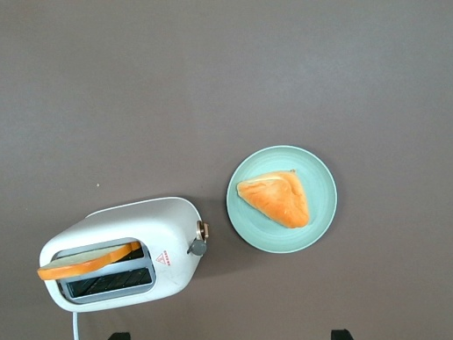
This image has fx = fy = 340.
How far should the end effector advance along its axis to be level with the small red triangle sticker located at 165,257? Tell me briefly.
33.2 cm along the approach axis.
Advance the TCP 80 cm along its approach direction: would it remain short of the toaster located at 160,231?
No.
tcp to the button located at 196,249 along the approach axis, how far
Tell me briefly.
35.2 cm from the fingertips.
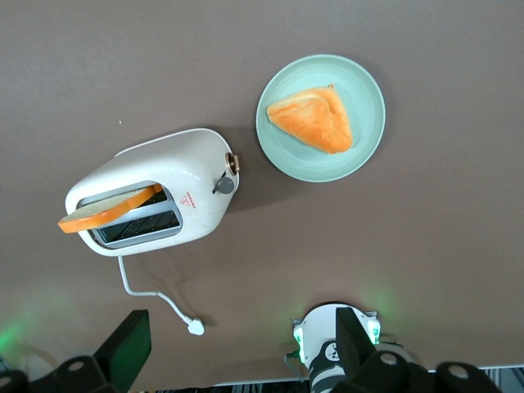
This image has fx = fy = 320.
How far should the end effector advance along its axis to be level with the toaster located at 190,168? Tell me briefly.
26.3 cm along the approach axis.
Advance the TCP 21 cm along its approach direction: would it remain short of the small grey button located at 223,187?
Yes.
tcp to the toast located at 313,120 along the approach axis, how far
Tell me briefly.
33.3 cm from the fingertips.
